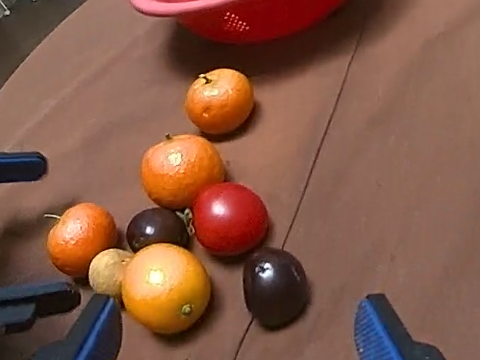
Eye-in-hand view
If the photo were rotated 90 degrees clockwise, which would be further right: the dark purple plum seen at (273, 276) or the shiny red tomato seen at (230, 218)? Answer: The shiny red tomato
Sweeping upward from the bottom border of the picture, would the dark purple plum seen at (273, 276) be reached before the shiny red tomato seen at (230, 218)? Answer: Yes
